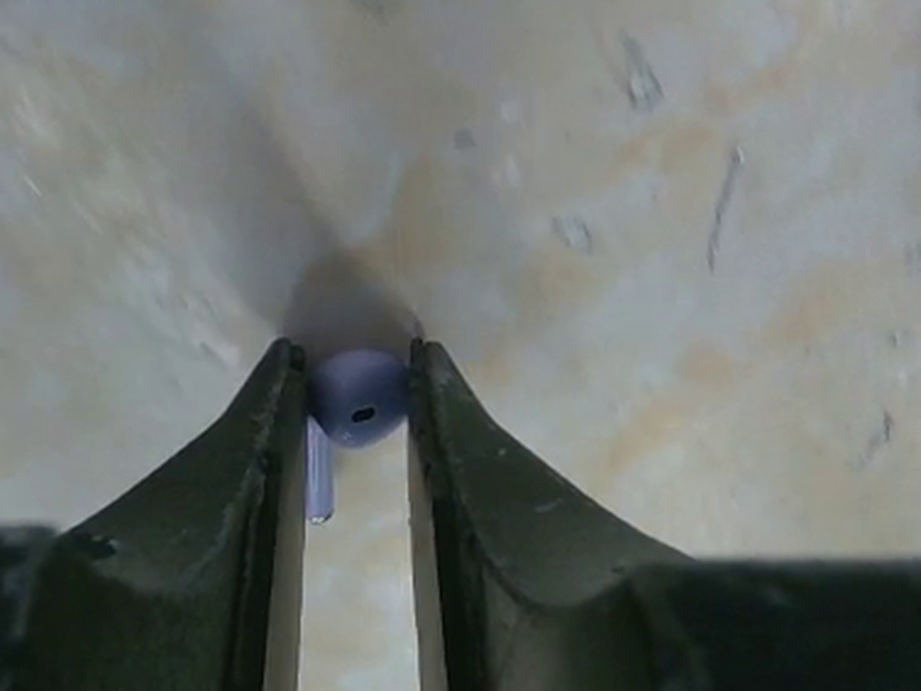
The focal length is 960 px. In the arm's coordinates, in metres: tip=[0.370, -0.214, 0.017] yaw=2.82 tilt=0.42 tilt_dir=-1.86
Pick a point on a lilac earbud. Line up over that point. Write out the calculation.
Lilac earbud: at (357, 391)
Where the gripper would land: (363, 368)
Offset right in the picture: about 0.000 m
Offset up in the picture: about 0.000 m
Picture right, in the arm's axes = (cos(yaw), sin(yaw)) = (cos(2.82), sin(2.82)) = (-0.949, 0.316)
Picture up, in the arm's axes = (-sin(yaw), cos(yaw)) = (-0.316, -0.949)
Move = offset right * picture right + offset up * picture up = 0.000 * (-0.949, 0.316) + 0.000 * (-0.316, -0.949) = (0.000, 0.000) m
New position = tip + move = (0.370, -0.214) + (0.000, 0.000) = (0.370, -0.214) m
Length of the move = sqrt(0.000^2 + 0.000^2) = 0.000 m
Lined up already (within 0.02 m)? 0.000 < 0.02, so yes
